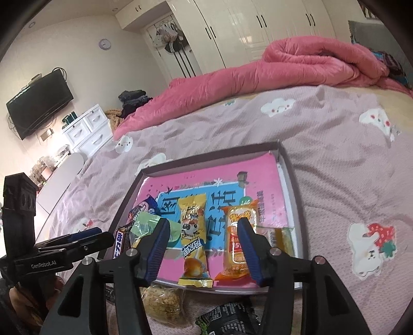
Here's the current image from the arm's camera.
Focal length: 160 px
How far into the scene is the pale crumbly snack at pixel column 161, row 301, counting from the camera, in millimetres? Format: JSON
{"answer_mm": 126}
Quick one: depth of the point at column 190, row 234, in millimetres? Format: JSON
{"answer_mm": 178}
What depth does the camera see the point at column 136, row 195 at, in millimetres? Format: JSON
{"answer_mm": 321}
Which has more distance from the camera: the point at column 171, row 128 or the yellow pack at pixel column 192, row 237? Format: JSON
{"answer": "point at column 171, row 128"}
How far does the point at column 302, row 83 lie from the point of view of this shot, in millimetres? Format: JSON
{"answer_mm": 461}
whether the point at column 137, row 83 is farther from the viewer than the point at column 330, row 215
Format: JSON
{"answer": true}
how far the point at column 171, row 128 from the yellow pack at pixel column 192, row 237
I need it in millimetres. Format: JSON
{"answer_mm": 401}
